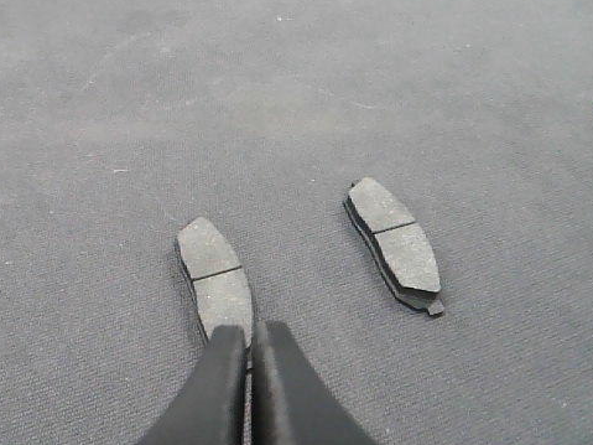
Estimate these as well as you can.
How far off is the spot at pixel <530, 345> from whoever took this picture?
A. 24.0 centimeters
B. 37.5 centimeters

B.

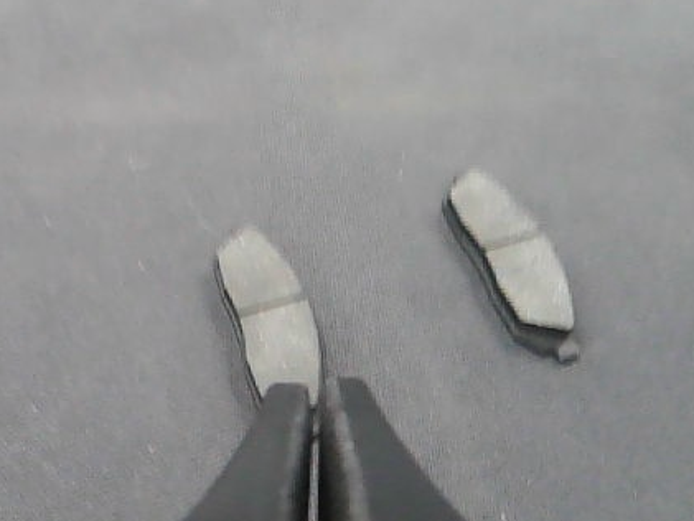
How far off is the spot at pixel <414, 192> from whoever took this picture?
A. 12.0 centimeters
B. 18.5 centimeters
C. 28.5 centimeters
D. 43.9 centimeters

D.

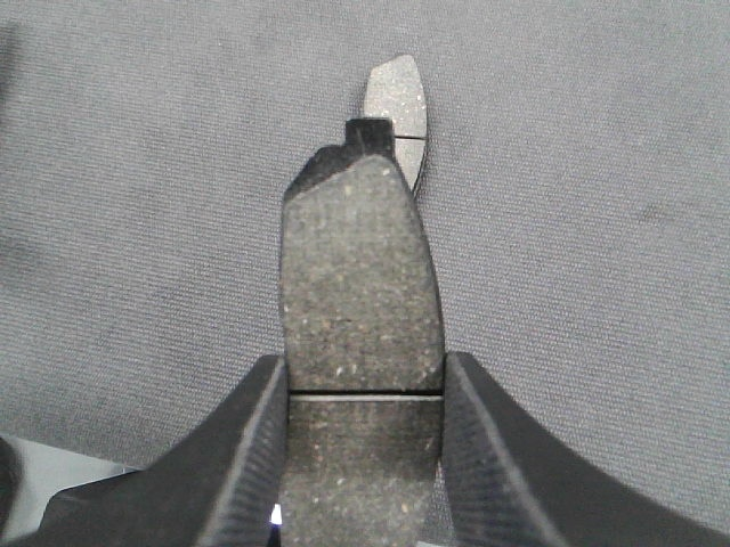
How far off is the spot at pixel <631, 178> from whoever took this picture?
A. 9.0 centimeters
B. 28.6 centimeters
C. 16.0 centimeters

B.

